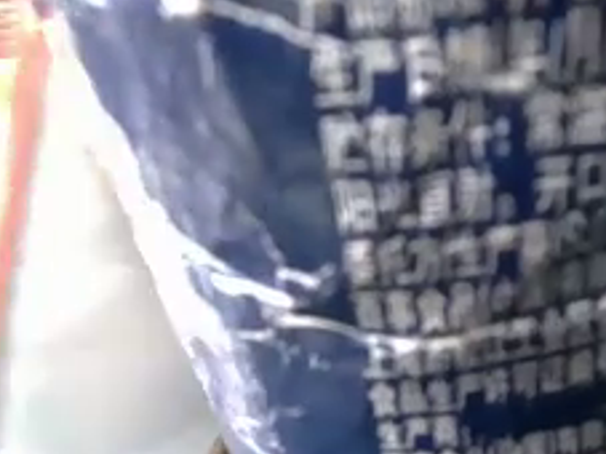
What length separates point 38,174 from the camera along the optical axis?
1.238 feet

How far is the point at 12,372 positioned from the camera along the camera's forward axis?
11.56 inches

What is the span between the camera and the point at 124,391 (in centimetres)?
27.8

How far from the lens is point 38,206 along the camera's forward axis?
36.0 cm

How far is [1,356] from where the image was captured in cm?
30.0

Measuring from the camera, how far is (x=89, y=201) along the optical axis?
35.7cm
